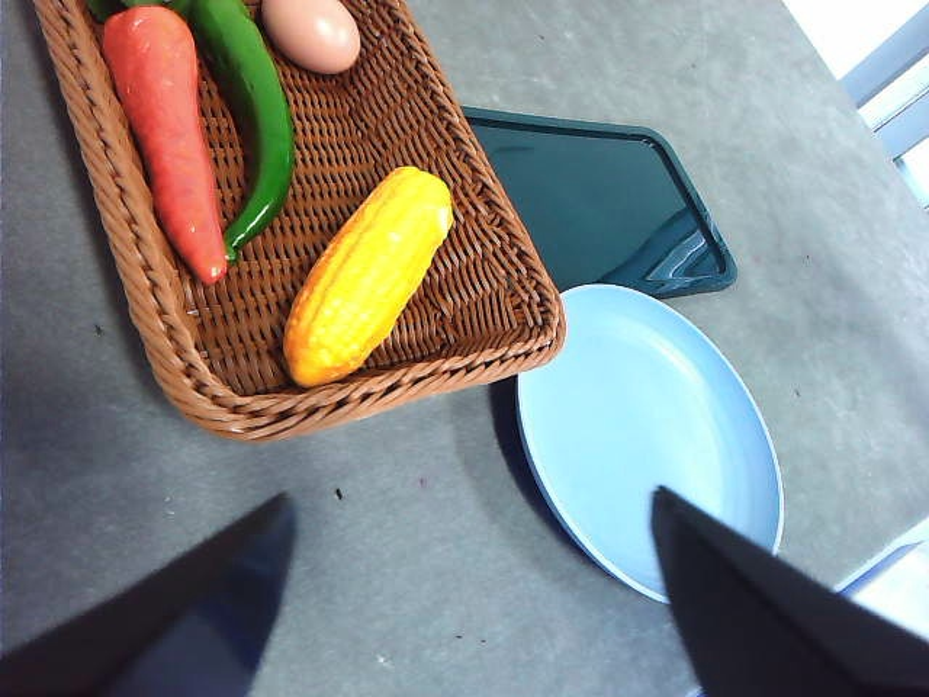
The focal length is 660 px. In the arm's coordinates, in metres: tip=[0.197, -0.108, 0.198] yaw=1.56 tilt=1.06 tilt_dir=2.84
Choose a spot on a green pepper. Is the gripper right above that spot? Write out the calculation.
Green pepper: pixel (251, 93)
Going straight down, the gripper lands at: (264, 677)
Gap right in the picture ~ -0.066 m
Gap up in the picture ~ 0.256 m
Picture right, in the arm's axes = (cos(yaw), sin(yaw)) = (cos(1.56), sin(1.56)) = (0.011, 1.000)
Picture up, in the arm's axes = (-sin(yaw), cos(yaw)) = (-1.000, 0.011)
Move = gap right * picture right + gap up * picture up = -0.066 * (0.011, 1.000) + 0.256 * (-1.000, 0.011) = (-0.257, -0.063) m
Goal = tip + move = (0.197, -0.108) + (-0.257, -0.063) = (-0.060, -0.171) m
Length of the move = sqrt((-0.257)**2 + (-0.063)**2) = 0.265 m
Lined up (within 0.02 m)? 0.265 >= 0.02, so no
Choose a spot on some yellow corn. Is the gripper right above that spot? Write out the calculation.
Yellow corn: pixel (367, 275)
Going straight down, the gripper lands at: (264, 677)
Gap right in the picture ~ 0.003 m
Gap up in the picture ~ 0.155 m
Picture right, in the arm's axes = (cos(yaw), sin(yaw)) = (cos(1.56), sin(1.56)) = (0.011, 1.000)
Picture up, in the arm's axes = (-sin(yaw), cos(yaw)) = (-1.000, 0.011)
Move = gap right * picture right + gap up * picture up = 0.003 * (0.011, 1.000) + 0.155 * (-1.000, 0.011) = (-0.155, 0.005) m
Goal = tip + move = (0.197, -0.108) + (-0.155, 0.005) = (0.042, -0.103) m
Length of the move = sqrt((-0.155)**2 + 0.005**2) = 0.155 m
Lined up (within 0.02 m)? 0.155 >= 0.02, so no
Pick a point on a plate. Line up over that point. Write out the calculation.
Plate: pixel (639, 421)
Going straight down, the gripper lands at: (264, 677)
Gap right in the picture ~ 0.208 m
Gap up in the picture ~ 0.162 m
Picture right, in the arm's axes = (cos(yaw), sin(yaw)) = (cos(1.56), sin(1.56)) = (0.011, 1.000)
Picture up, in the arm's axes = (-sin(yaw), cos(yaw)) = (-1.000, 0.011)
Move = gap right * picture right + gap up * picture up = 0.208 * (0.011, 1.000) + 0.162 * (-1.000, 0.011) = (-0.160, 0.210) m
Goal = tip + move = (0.197, -0.108) + (-0.160, 0.210) = (0.037, 0.102) m
Length of the move = sqrt((-0.160)**2 + 0.210**2) = 0.264 m
Already lined up (within 0.02 m)? 0.264 >= 0.02, so no
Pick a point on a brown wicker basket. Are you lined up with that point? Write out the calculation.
Brown wicker basket: pixel (507, 305)
Going straight down, the gripper lands at: (264, 677)
Gap right in the picture ~ 0.083 m
Gap up in the picture ~ 0.176 m
Picture right, in the arm's axes = (cos(yaw), sin(yaw)) = (cos(1.56), sin(1.56)) = (0.011, 1.000)
Picture up, in the arm's axes = (-sin(yaw), cos(yaw)) = (-1.000, 0.011)
Move = gap right * picture right + gap up * picture up = 0.083 * (0.011, 1.000) + 0.176 * (-1.000, 0.011) = (-0.175, 0.085) m
Goal = tip + move = (0.197, -0.108) + (-0.175, 0.085) = (0.022, -0.023) m
Length of the move = sqrt((-0.175)**2 + 0.085**2) = 0.195 m
Lined up (within 0.02 m)? 0.195 >= 0.02, so no
